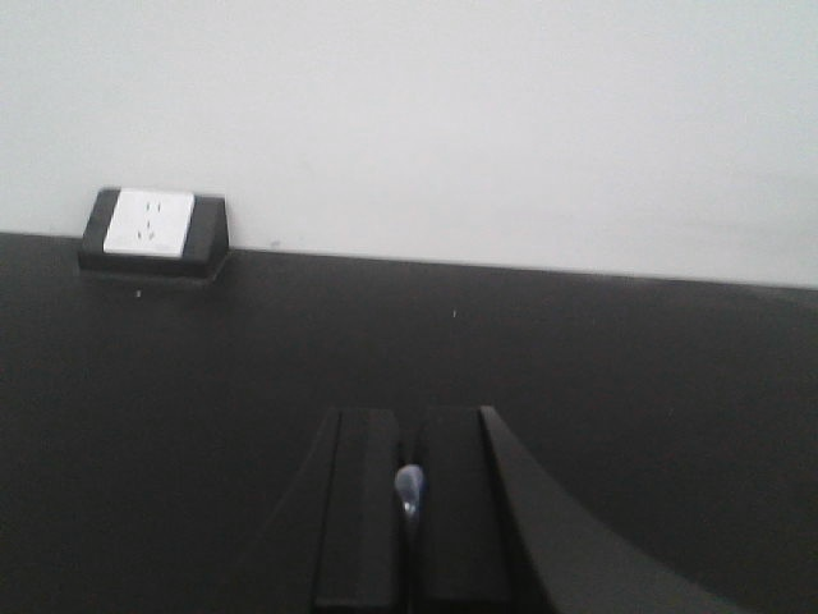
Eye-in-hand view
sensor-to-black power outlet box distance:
73.1 cm
